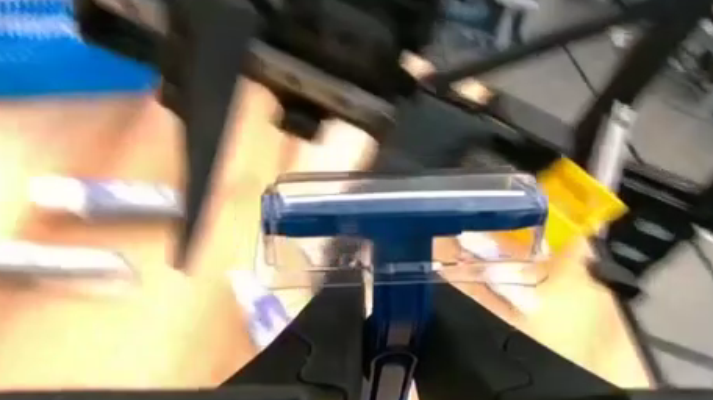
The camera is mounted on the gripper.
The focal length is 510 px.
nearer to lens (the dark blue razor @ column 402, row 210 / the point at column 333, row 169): The dark blue razor @ column 402, row 210
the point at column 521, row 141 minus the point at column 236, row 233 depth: -17.3 cm
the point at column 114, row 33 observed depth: 18.5 cm
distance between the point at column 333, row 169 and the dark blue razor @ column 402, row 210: 40.0 cm
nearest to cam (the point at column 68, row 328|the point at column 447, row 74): The point at column 68, row 328
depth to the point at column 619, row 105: 58.8 cm
